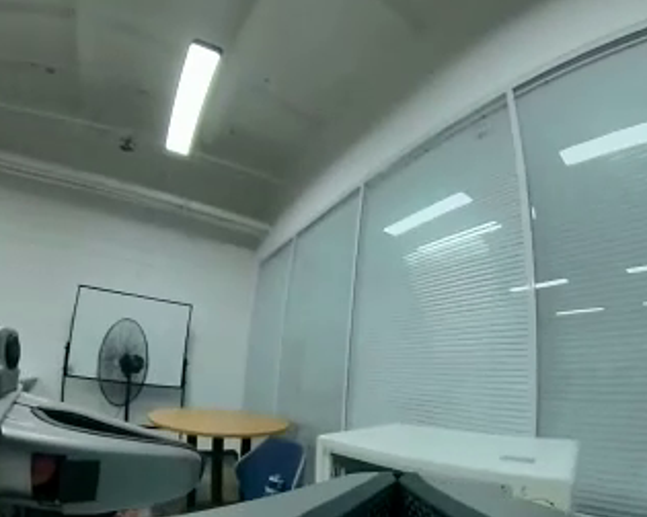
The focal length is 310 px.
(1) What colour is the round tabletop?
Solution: Light brown
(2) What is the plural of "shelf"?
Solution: Shelves
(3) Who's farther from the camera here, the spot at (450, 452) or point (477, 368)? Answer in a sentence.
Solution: Of the two, the spot at (450, 452) and point (477, 368), the farther is point (477, 368).
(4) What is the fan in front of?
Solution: The fan is in front of a whiteboard.
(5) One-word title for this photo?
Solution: Office
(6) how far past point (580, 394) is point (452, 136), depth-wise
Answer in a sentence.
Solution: From the viewpoint, point (452, 136) is farther than point (580, 394) by approximately 86 cm.
